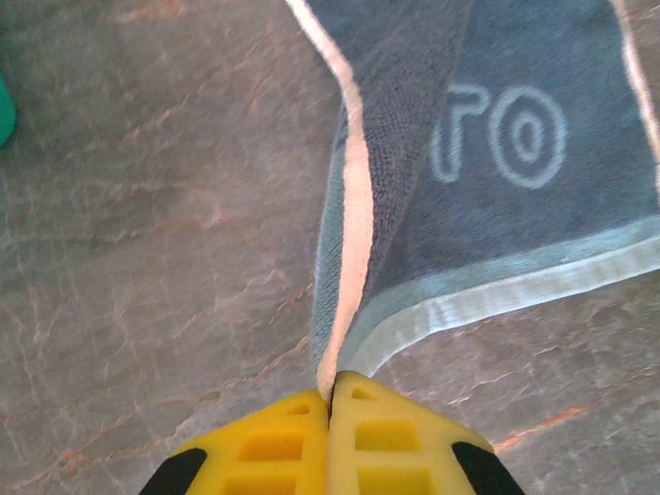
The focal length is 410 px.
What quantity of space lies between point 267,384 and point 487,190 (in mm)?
137

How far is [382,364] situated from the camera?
0.188 m

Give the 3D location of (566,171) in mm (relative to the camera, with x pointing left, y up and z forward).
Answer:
(-118, 37, 196)

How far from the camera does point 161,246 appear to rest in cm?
18.4

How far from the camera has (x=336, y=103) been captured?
0.190 m

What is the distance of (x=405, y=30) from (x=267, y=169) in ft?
0.309

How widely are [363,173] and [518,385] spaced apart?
0.124 m

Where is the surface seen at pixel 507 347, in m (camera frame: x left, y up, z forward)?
(-0.087, -0.047, 0.192)

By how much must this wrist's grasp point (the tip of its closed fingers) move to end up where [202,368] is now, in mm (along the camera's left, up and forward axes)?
(57, -20, 90)

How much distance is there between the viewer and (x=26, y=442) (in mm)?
177

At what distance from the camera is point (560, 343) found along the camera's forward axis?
19.3cm

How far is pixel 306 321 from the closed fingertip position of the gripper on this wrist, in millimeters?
94

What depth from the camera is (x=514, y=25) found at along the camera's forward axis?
197 mm

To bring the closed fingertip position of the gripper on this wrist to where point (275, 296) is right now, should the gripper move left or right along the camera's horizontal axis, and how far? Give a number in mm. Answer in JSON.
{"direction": "left", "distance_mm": 24}

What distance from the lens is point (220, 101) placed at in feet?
0.614

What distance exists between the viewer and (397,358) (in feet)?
0.619

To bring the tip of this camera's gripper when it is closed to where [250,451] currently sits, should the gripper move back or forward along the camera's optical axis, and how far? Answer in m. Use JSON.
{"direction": "back", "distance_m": 0.023}

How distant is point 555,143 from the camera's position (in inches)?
7.72

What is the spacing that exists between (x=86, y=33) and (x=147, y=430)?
0.601ft

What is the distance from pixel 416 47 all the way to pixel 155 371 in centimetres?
19.4

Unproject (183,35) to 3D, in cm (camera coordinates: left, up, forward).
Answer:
(6.6, 9.9, 18.7)

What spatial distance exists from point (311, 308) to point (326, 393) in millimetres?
103
